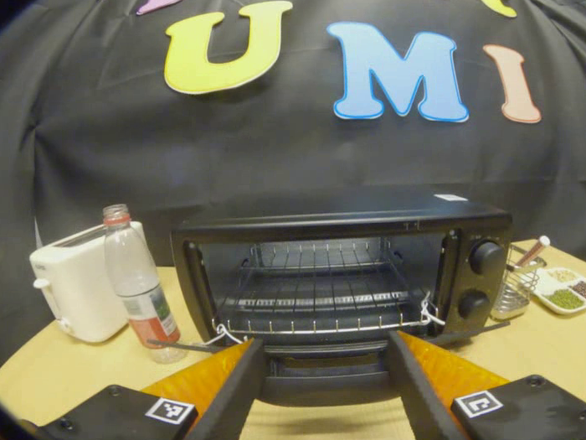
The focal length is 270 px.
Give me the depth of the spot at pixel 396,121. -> approx. 21.6 in
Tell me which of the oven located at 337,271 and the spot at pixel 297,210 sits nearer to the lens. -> the spot at pixel 297,210
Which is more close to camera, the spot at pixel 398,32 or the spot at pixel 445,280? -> the spot at pixel 445,280
